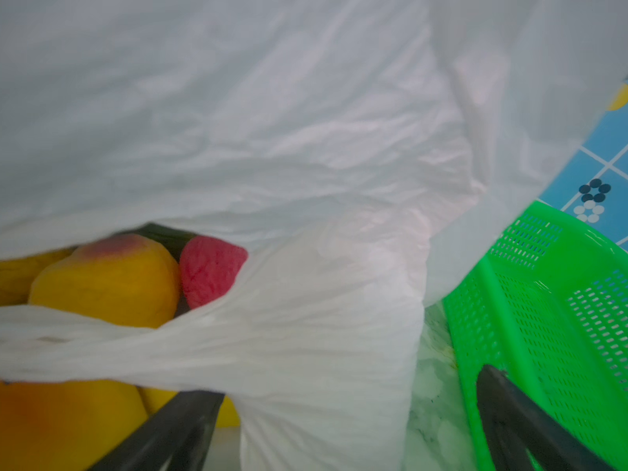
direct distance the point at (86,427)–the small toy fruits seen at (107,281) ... 6.5 cm.
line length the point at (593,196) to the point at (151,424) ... 57.6 cm.
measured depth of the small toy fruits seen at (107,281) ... 16.4 cm.
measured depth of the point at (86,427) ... 13.4 cm.
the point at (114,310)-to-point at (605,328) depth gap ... 11.4 cm.
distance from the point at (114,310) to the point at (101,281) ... 1.7 cm.
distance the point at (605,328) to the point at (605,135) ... 26.0 cm.
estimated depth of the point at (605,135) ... 32.7 cm.
